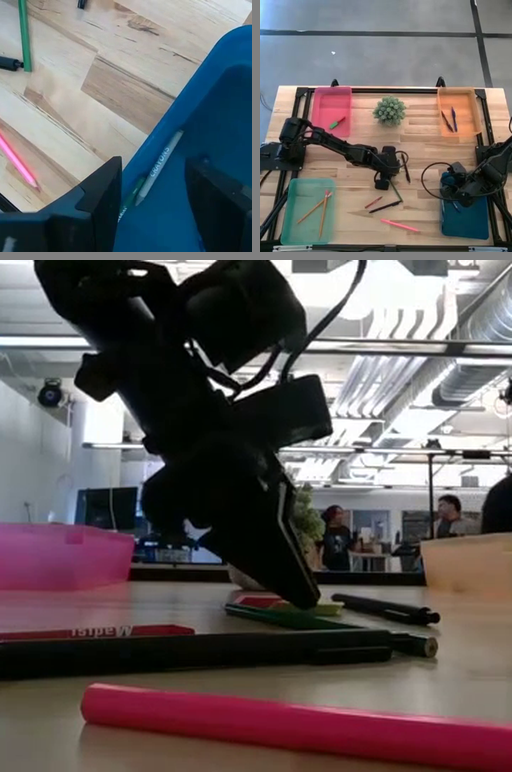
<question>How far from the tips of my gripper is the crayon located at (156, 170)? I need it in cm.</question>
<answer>About 10.1 cm.</answer>
